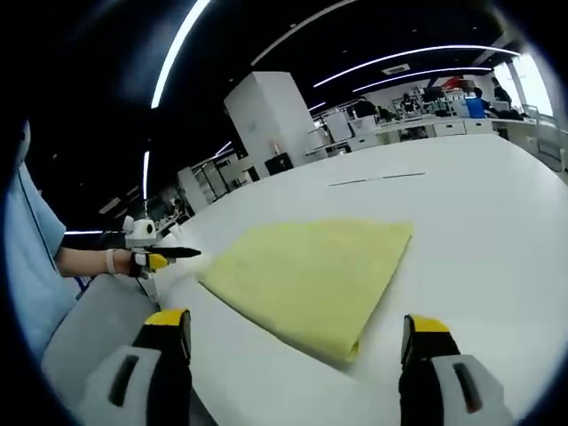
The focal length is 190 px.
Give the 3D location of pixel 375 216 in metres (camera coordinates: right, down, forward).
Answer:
(0.138, -0.020, 0.297)

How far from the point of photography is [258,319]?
7.74 inches

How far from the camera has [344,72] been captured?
3.406 meters

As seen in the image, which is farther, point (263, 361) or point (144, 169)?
point (144, 169)

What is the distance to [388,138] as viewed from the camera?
2.398 m

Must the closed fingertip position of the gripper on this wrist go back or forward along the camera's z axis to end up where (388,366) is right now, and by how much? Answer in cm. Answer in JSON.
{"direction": "back", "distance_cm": 3.0}

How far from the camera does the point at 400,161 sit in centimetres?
51.1

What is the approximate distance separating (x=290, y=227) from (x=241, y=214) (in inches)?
15.40

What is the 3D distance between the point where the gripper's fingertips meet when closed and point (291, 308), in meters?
0.077

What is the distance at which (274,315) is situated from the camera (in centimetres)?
19.4

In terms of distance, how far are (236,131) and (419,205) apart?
370.4cm

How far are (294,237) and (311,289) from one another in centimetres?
15.0

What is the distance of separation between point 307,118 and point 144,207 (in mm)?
5500

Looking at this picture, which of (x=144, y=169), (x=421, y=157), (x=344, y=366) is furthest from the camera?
(x=144, y=169)

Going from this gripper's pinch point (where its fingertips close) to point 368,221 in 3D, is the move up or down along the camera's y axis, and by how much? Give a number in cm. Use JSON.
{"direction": "up", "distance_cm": 6.6}

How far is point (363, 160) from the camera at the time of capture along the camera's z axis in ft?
2.409

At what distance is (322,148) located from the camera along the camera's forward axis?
97.81 inches

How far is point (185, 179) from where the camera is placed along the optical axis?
5265mm

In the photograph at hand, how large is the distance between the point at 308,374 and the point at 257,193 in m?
1.007

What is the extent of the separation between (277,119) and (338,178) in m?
2.533

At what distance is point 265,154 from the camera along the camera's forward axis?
3.039m

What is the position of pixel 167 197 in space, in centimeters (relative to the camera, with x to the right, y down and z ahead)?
(-420.6, -101.7, 509.7)

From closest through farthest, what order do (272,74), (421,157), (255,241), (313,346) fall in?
(313,346), (255,241), (421,157), (272,74)

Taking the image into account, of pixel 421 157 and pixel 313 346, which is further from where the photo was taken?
pixel 421 157

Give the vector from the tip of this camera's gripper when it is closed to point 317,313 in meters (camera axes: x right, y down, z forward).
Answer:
(0.012, 0.031, 0.047)

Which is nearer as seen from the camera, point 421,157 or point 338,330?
point 338,330

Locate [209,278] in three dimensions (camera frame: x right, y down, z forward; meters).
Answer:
(-0.172, 0.101, 0.340)
